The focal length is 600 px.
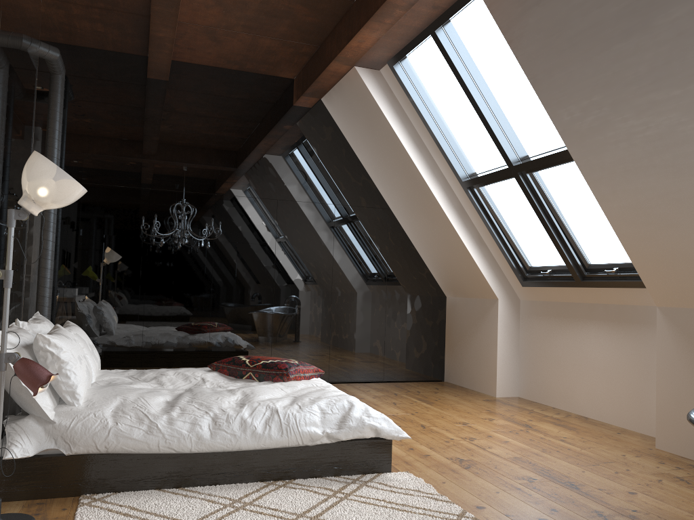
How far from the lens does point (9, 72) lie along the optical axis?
399cm

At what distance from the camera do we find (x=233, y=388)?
3.70 metres

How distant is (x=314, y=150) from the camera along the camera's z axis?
265 inches

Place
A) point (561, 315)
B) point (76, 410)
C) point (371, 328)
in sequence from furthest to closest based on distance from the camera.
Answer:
point (371, 328)
point (561, 315)
point (76, 410)

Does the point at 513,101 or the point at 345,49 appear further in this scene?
the point at 345,49

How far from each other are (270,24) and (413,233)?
2.80 m

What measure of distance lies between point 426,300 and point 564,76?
3772 mm

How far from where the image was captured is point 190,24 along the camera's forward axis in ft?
17.6

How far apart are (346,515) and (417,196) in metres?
4.04

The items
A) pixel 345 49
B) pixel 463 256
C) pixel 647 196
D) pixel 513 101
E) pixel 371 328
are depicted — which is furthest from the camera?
pixel 371 328

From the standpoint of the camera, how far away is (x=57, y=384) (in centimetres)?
301

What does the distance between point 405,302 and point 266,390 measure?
11.6 feet

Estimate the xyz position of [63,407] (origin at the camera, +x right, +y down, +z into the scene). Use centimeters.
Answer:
(-141, 73, 298)

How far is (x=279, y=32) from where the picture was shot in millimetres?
5467

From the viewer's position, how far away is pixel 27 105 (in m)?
4.64

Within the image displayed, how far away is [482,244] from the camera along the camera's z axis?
6.13m

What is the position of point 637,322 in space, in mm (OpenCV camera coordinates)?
(2317, 500, 4794)

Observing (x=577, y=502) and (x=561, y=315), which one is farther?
(x=561, y=315)

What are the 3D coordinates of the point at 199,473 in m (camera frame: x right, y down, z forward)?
(-0.76, 1.10, 3.09)

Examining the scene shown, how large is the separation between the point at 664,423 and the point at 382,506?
243cm

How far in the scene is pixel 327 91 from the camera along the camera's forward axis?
6165 mm

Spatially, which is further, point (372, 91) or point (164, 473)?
point (372, 91)

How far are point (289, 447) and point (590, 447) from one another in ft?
7.37
